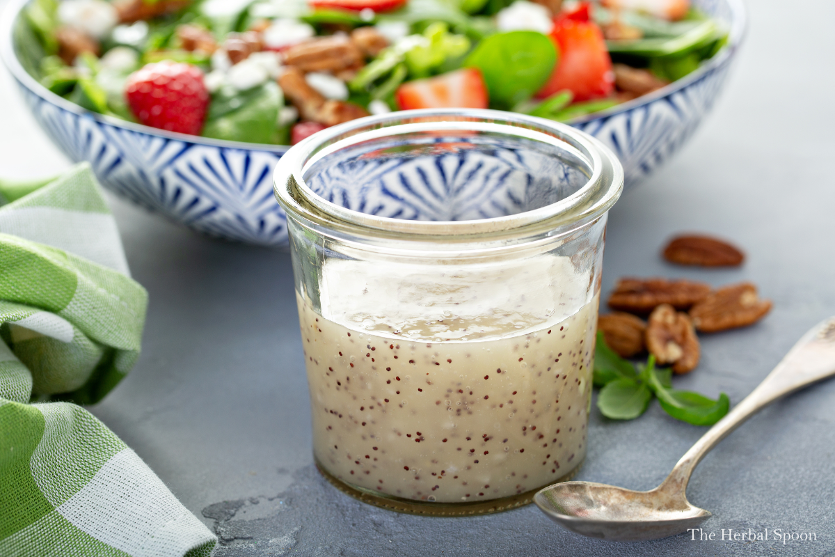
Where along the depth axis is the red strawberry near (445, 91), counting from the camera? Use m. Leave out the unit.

0.413

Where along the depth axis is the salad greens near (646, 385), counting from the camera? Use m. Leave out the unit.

0.361

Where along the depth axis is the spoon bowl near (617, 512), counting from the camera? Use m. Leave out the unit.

0.313

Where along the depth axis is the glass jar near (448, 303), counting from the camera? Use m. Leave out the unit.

0.303

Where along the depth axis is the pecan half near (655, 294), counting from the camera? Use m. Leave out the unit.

0.399

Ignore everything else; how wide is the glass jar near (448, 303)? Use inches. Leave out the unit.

3.8

